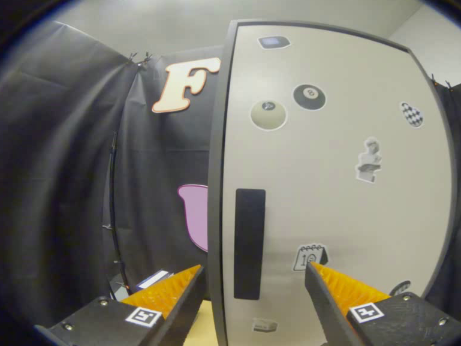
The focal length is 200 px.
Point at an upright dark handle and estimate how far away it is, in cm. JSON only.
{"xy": [249, 243], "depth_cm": 21.4}
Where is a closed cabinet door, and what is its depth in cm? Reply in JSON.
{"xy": [336, 206], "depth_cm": 20.9}
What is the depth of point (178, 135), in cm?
68.1
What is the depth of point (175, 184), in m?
0.684
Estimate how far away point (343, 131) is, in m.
0.207
